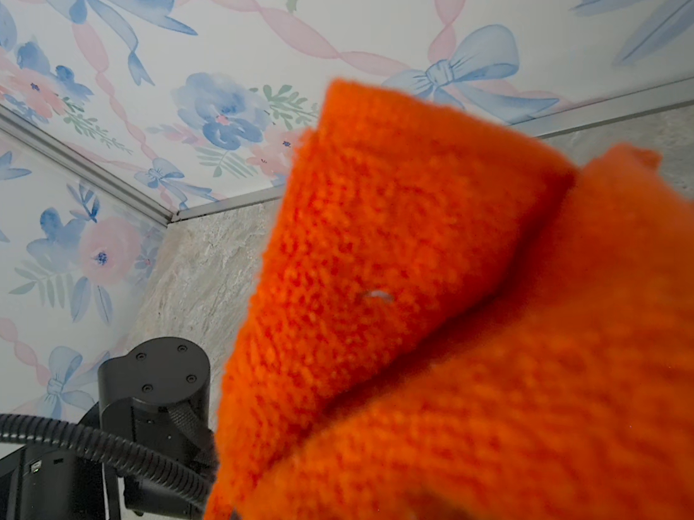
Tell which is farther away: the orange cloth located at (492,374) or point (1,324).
Point (1,324).

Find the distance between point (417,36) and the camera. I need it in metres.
0.430 m.

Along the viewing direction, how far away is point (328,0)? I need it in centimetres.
41.2 cm.

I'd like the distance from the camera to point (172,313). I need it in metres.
0.733 m.

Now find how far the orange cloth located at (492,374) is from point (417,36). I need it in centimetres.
43.2 cm.

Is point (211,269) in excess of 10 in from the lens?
Yes.

